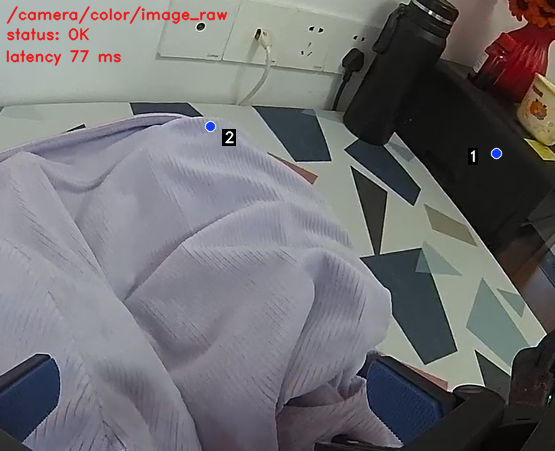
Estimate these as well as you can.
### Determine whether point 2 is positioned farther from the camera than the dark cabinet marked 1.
No

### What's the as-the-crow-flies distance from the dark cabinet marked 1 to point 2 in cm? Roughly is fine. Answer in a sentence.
The straight-line distance between the dark cabinet marked 1 and point 2 is 48cm.

